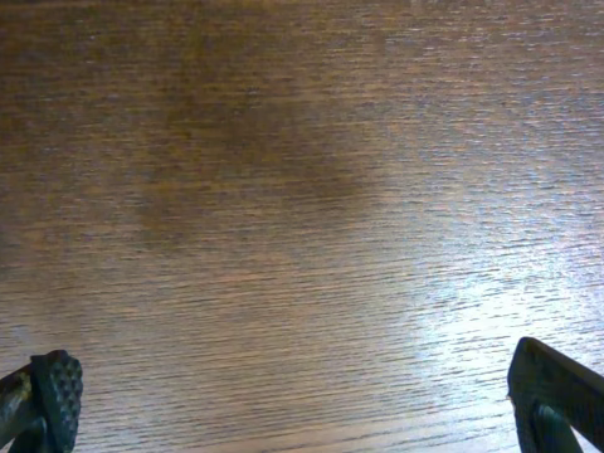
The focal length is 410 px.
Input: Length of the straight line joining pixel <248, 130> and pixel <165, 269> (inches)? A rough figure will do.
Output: It's about 2 in.
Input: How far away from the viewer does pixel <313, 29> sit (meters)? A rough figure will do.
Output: The camera is 0.10 m from pixel <313, 29>.
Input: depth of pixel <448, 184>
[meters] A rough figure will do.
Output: Roughly 0.12 m from the viewpoint.
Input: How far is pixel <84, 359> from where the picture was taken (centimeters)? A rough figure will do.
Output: About 13 cm from the camera.
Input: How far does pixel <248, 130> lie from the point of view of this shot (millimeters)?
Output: About 107 mm.
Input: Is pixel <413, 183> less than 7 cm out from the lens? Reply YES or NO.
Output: NO
